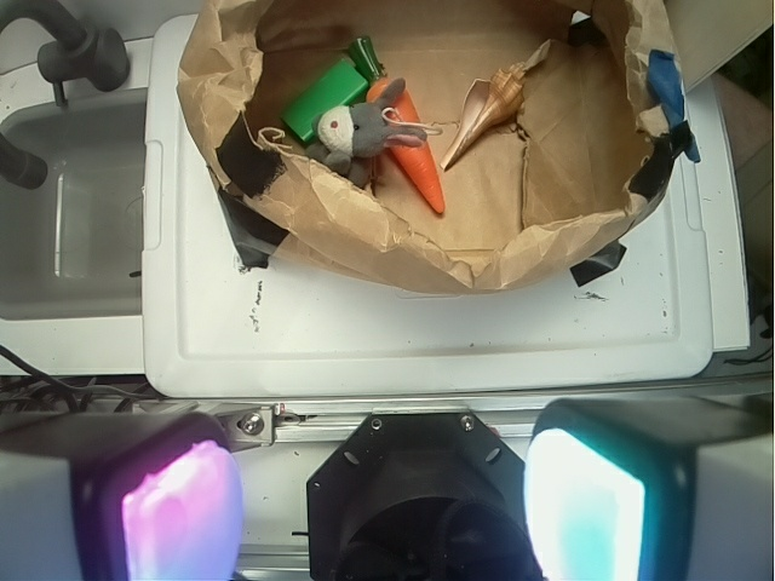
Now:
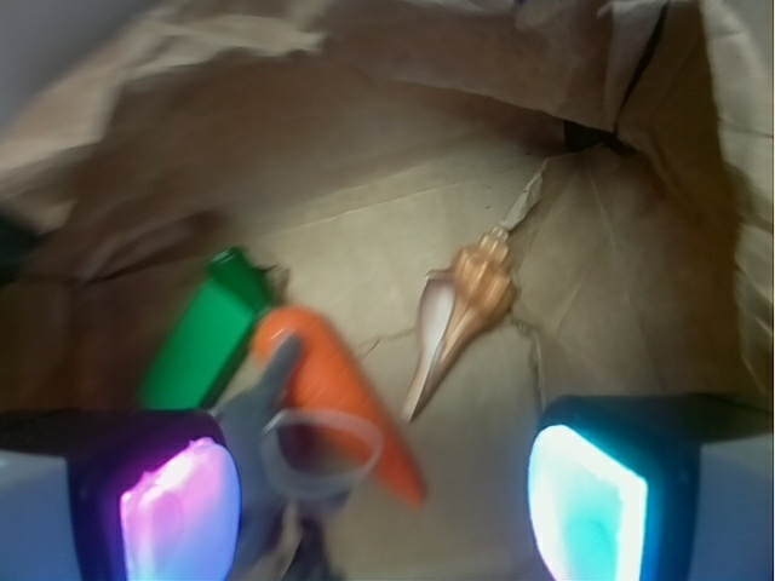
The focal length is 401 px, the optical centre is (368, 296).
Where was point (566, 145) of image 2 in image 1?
[567, 41]
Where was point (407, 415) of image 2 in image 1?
[443, 166]
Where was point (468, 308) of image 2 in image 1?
[495, 99]
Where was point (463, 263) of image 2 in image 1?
[498, 74]
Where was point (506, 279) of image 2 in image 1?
[520, 86]
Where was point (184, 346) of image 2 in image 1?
[317, 94]
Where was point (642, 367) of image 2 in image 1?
[586, 174]
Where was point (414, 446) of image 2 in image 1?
[442, 187]
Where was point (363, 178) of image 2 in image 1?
[445, 32]
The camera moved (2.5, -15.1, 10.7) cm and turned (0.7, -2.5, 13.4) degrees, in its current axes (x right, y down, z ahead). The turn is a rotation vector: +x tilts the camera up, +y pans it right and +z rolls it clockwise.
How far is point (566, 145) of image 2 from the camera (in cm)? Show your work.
In image 1: (567, 41)
Lens distortion: too large to triangulate
Estimated depth ≈ 17.8 cm
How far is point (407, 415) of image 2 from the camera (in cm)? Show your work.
In image 1: (443, 166)
Lens distortion: small
Without the rotation = (443, 166) rotated by (-0.7, 2.5, -13.4) degrees = (429, 155)
Disparity in y = 155 − 415 = -260 px
Pixels from centre = 155 − 296 = -141 px
Depth = (focal length × move down − pixels from centre × move ahead) ÷ disparity = (401 × (-15.1) − (-141) × 10.7) ÷ (-260) = (-6055.1 − (-1508.7)) ÷ (-260) = -4546.4 ÷ (-260) = 17.5 cm
